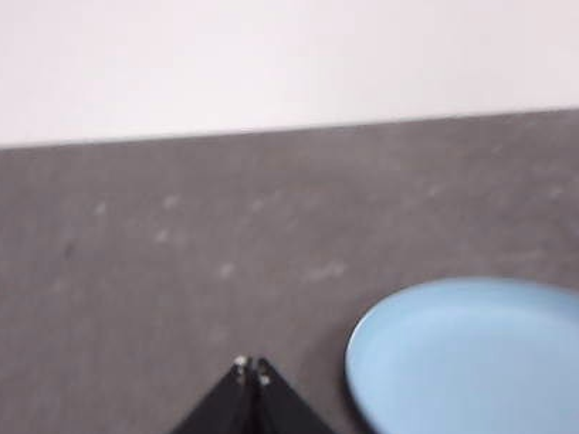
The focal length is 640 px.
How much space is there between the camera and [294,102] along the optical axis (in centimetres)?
82.7

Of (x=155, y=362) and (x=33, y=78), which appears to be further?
(x=33, y=78)

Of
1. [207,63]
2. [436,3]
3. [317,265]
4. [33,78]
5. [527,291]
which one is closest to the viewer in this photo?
[527,291]

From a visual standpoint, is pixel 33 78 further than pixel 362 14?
No

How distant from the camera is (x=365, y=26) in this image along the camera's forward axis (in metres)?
0.814

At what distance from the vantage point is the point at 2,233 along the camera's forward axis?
538mm

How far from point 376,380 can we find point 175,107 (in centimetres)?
50.9

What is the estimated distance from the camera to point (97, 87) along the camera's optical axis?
74.6cm

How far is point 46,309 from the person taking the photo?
435 mm

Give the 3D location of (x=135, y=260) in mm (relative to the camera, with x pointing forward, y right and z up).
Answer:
(505, -122, -34)

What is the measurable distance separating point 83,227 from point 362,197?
0.873 feet

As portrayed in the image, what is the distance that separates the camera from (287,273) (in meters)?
0.496

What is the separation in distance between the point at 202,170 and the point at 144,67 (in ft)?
0.523

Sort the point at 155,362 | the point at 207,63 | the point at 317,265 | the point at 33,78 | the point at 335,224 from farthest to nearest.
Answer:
the point at 207,63 > the point at 33,78 > the point at 335,224 > the point at 317,265 > the point at 155,362

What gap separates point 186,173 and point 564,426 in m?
0.446

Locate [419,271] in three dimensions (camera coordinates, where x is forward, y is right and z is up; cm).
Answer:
(50.7, 10.1, -4.3)

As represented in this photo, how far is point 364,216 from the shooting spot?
595 mm

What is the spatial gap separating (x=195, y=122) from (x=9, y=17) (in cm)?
23.4

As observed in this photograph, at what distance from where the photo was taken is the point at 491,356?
398 millimetres

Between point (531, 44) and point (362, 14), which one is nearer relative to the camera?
point (362, 14)

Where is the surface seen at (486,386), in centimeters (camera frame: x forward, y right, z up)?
(37.3, 11.2, -9.7)

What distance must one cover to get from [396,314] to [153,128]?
473 millimetres

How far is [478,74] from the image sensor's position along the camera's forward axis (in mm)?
888
